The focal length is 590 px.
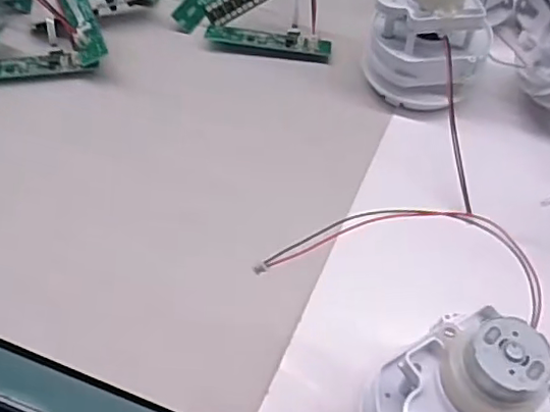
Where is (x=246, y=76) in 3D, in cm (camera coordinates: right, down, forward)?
(-1.8, -8.4, 38.3)

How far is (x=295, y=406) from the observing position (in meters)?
0.245

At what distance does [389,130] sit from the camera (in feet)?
1.138

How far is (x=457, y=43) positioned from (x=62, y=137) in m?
0.235

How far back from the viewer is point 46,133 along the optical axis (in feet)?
1.124

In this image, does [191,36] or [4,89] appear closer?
[4,89]

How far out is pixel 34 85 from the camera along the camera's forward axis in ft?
1.172

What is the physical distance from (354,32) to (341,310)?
8.08 inches

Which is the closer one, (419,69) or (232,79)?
(419,69)

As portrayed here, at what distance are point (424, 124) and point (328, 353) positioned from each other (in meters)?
0.157

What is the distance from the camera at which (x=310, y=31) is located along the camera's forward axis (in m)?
0.386

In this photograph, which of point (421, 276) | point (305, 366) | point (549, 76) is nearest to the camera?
point (305, 366)

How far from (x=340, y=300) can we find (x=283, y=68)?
0.176 metres

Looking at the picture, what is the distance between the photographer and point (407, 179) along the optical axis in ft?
1.059

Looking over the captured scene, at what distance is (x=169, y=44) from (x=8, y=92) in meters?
0.105

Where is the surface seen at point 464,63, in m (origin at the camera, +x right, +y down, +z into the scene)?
(0.107, -0.080, 0.329)

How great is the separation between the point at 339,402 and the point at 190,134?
186mm

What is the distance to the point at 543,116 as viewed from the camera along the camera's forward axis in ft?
1.153

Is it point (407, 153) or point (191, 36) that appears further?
point (191, 36)

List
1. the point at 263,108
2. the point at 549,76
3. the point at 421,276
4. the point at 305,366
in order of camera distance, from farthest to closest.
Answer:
the point at 263,108 → the point at 549,76 → the point at 421,276 → the point at 305,366

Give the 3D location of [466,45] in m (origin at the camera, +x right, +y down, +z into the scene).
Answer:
(0.110, -0.092, 0.335)

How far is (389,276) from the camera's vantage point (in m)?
0.282

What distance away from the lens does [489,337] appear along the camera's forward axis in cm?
17.9
